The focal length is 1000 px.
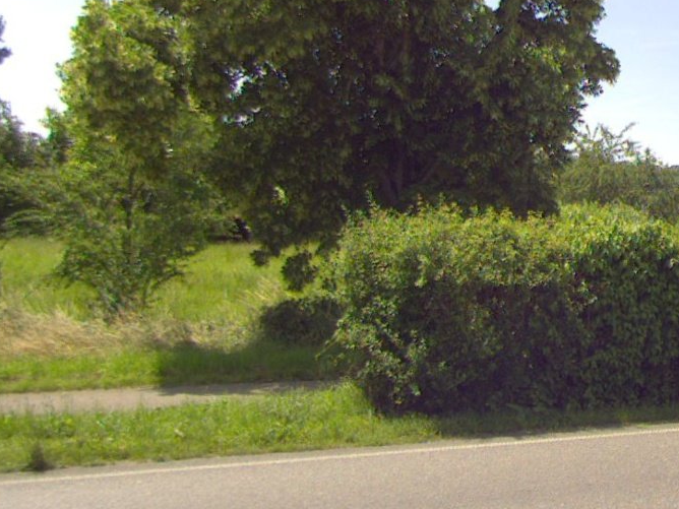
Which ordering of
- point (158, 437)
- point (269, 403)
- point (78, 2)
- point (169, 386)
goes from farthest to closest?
point (78, 2) → point (169, 386) → point (269, 403) → point (158, 437)

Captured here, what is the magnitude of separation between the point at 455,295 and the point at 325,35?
708 centimetres

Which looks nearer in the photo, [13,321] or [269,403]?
[269,403]

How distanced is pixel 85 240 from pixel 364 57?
757cm

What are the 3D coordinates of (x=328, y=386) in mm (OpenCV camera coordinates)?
(-87, 1287, 10465)

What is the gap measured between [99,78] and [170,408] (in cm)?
552

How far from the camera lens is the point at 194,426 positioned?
873cm

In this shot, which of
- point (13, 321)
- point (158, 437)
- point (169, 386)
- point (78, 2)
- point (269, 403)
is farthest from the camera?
point (13, 321)

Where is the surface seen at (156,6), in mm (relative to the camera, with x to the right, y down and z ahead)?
(-2624, -3556, 16136)

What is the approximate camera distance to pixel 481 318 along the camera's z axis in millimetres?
9804

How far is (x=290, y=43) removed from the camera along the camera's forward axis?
14188 millimetres

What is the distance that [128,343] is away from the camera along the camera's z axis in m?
13.9

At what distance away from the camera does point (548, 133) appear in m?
15.3

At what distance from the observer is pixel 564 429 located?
28.4 ft

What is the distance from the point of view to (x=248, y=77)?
1538cm

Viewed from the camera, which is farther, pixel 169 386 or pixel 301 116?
pixel 301 116

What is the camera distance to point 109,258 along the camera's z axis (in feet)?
69.0

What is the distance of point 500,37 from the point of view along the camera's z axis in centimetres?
1525

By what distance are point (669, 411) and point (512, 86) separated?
6.90m

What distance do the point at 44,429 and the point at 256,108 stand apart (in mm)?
9407

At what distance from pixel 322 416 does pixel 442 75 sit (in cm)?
797

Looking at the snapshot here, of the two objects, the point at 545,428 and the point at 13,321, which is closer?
the point at 545,428

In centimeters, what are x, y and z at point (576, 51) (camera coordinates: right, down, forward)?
(357, -301, 1498)
